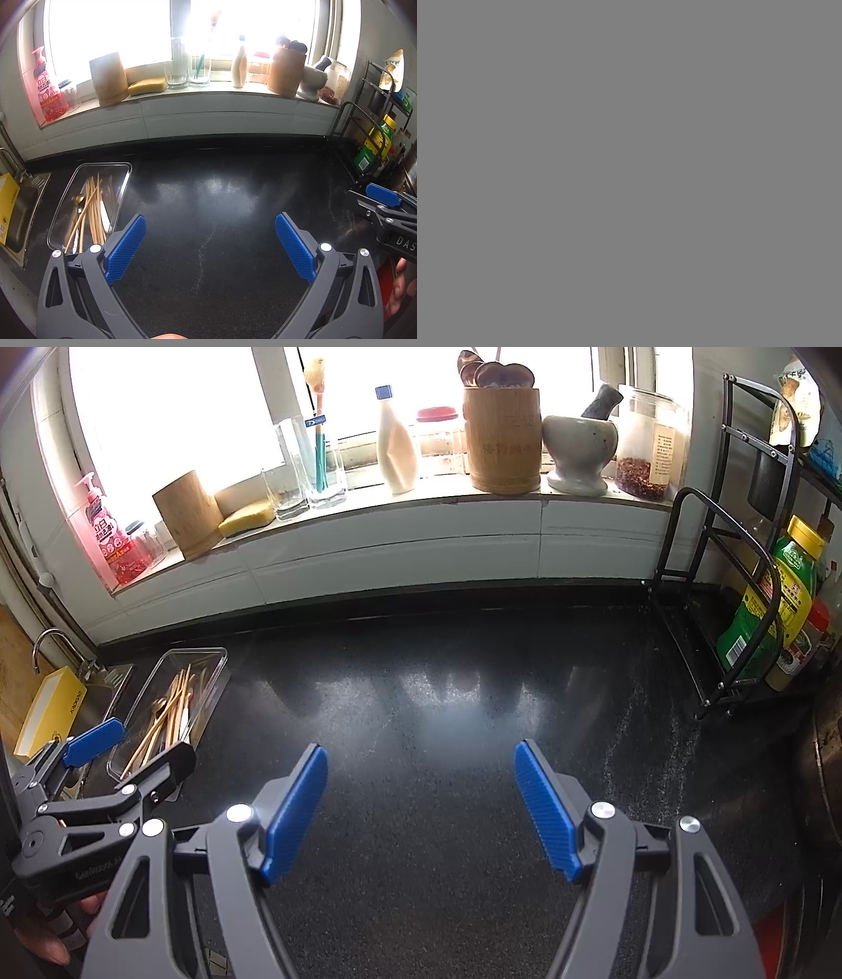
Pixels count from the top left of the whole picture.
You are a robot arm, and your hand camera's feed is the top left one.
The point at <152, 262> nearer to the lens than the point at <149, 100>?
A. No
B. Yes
B
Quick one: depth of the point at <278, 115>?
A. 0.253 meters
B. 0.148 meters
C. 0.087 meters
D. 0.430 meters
D
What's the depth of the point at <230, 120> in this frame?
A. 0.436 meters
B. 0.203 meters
A
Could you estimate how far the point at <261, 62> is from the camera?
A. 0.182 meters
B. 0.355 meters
B
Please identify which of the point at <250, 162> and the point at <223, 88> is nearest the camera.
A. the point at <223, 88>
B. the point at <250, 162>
A
